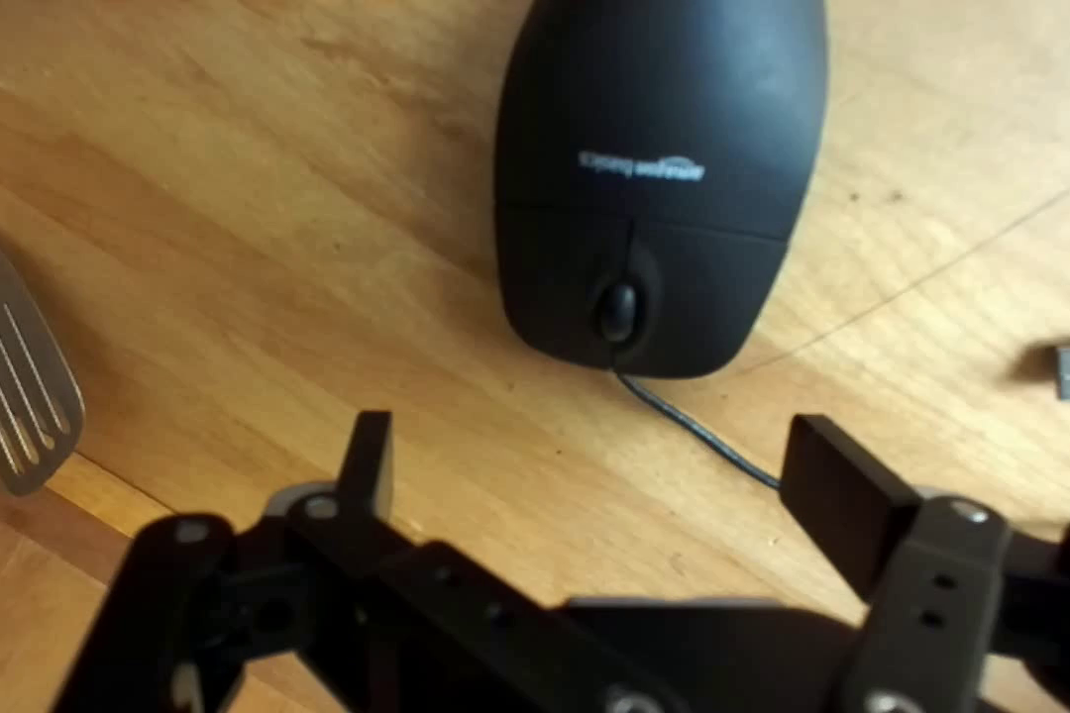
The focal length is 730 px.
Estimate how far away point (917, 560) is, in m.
0.095
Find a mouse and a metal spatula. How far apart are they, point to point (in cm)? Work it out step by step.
Mouse: at (660, 189), depth ≈ 13.2 cm
Metal spatula: at (11, 367), depth ≈ 23.8 cm
Offset in the image plane ≈ 18.5 cm
Depth offset = 23.8 - 13.2 = 10.6 cm
Straight-line distance = √(offset in the image plane² + depth offset²) = √(18.5² + 10.6²) = 21.3 cm
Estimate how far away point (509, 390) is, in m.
0.206
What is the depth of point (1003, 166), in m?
0.142
